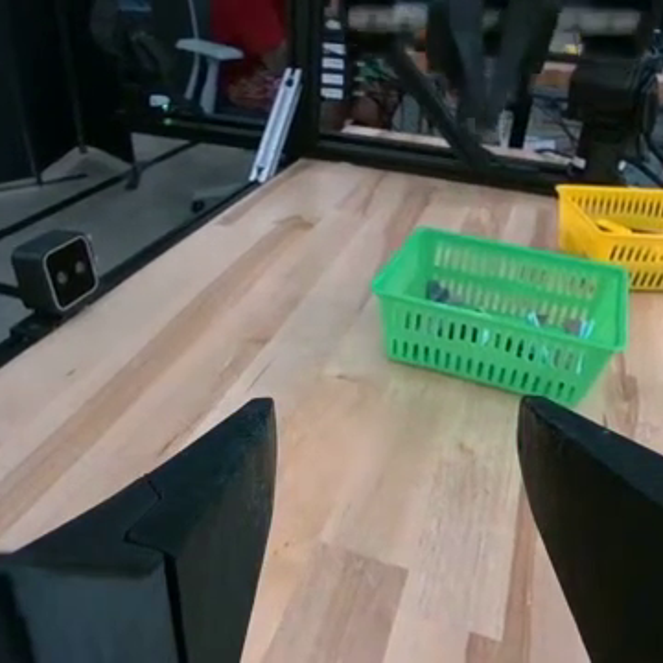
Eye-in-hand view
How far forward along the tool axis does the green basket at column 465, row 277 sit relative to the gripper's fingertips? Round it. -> around 34 centimetres
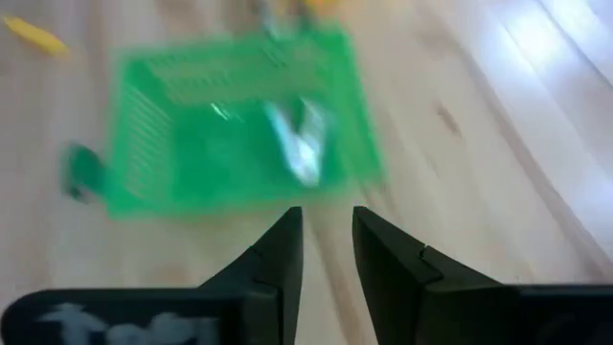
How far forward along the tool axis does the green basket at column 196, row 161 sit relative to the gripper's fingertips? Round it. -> around 13 centimetres
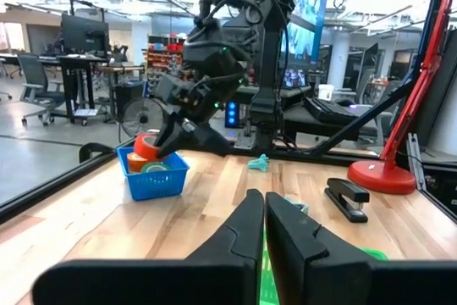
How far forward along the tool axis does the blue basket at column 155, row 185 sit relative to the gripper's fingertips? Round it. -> around 31 centimetres
